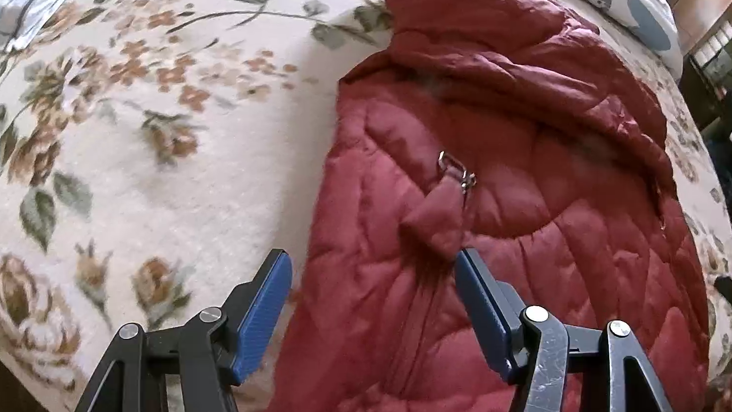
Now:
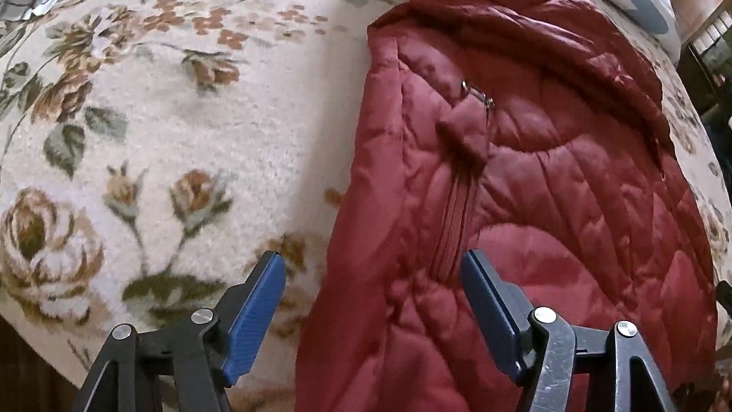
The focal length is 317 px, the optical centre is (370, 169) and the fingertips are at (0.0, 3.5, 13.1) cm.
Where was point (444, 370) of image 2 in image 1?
out of view
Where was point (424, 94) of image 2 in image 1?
[389, 185]
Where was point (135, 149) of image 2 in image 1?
[100, 227]
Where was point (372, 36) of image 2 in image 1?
[342, 93]
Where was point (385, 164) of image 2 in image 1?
[332, 291]
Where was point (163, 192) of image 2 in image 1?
[127, 279]
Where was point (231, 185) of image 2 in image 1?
[189, 278]
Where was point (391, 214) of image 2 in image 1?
[335, 347]
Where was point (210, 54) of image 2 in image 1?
[170, 117]
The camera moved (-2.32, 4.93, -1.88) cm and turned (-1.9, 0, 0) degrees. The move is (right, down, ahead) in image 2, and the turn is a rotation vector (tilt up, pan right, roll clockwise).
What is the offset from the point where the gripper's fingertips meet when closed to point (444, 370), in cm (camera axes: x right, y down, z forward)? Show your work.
In image 1: out of view, so can't triangulate
Depth by eye: about 11.5 cm
Right of the camera: about 3.2 cm
Down from the camera: about 8.8 cm
Offset = (right, down, depth) - fingertips = (3.2, 8.8, 11.5) - (0.0, 3.5, 13.1) = (3.2, 5.3, -1.6) cm
Between the fingers? no
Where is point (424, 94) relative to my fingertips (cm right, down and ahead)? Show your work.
In image 1: (389, 185)
Lens distortion: small
Without the rotation = (389, 185) rotated by (1.9, 0, 0) degrees = (389, 174)
Shift in y = 174 - 94 = 80 px
Pixels from centre = 174 - 169 = 5 px
Depth = (focal length * move down - pixels from centre * move ahead) / shift = (317 * 4.93 - 5 * (-1.88)) / 80 = (1562.81 - (-9.4)) / 80 = 1572.21 / 80 = 19.7 cm
Right of the camera: about 3.4 cm
Down from the camera: about -4.8 cm
Offset = (right, down, depth) - fingertips = (3.4, -4.8, 19.7) - (0.0, 3.5, 13.1) = (3.4, -8.3, 6.6) cm
Between the fingers? no
